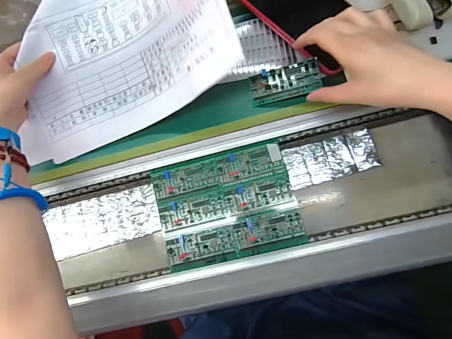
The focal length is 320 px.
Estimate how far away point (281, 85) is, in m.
0.384
